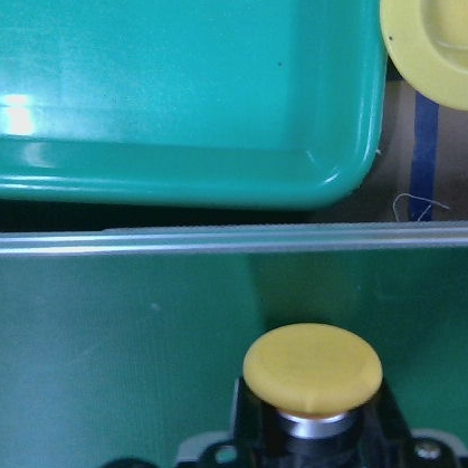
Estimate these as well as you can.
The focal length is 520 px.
- I want to know how far the yellow button near (308, 369) is from the camera.
A) 0.09 m
B) 0.14 m
- B
- Looking at the picture, what's the actual width of the yellow button near (308, 369)?
A) 0.02 m
B) 0.01 m
C) 0.04 m
- C
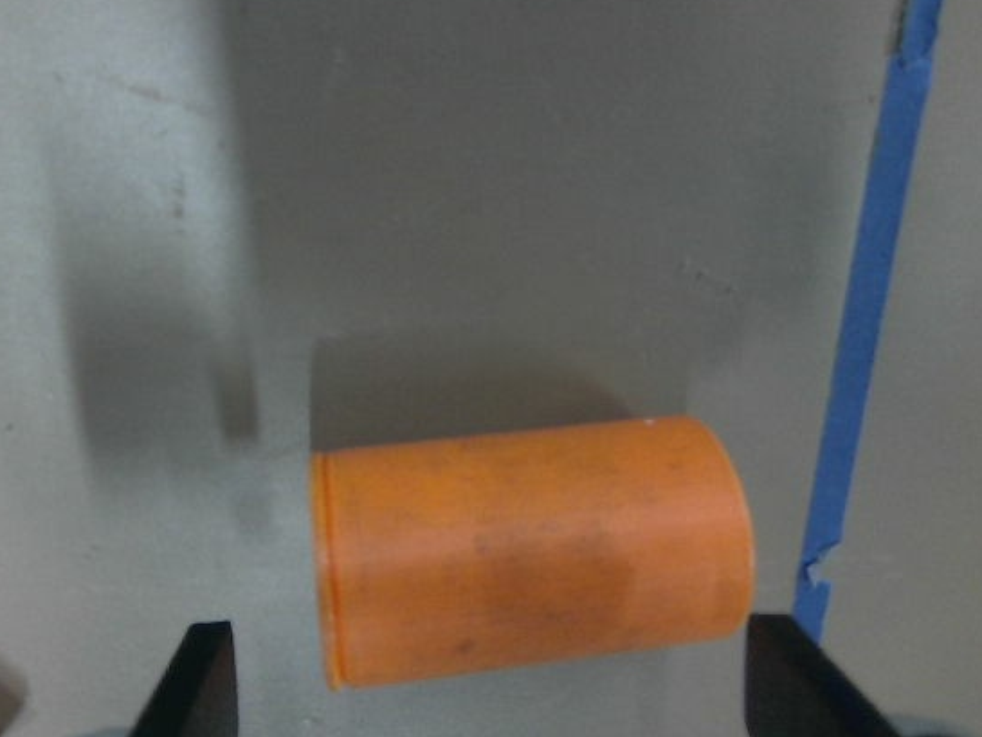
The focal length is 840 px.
- I want to know how far the plain orange cylinder near (595, 539) is from the camera.
A) 0.09 m
B) 0.17 m
- B
- Looking at the picture, what's the actual width of the plain orange cylinder near (595, 539)?
A) 0.03 m
B) 0.08 m
C) 0.05 m
- C
